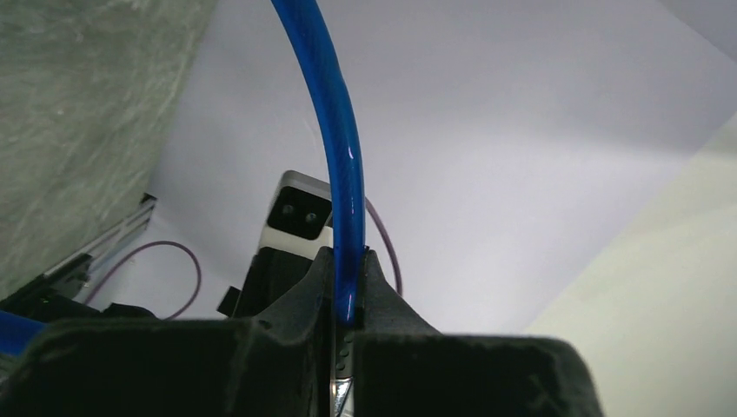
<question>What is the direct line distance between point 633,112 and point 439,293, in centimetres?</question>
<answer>Close to 50.4 cm.</answer>
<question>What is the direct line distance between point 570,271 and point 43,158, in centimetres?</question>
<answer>Close to 88.6 cm.</answer>
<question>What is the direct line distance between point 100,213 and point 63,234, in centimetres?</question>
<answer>Close to 7.1 cm.</answer>
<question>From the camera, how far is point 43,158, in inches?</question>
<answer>Approximately 13.2 in.</answer>
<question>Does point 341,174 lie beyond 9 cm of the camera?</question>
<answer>yes</answer>
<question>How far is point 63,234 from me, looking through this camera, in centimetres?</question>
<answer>Approximately 43.1 cm.</answer>
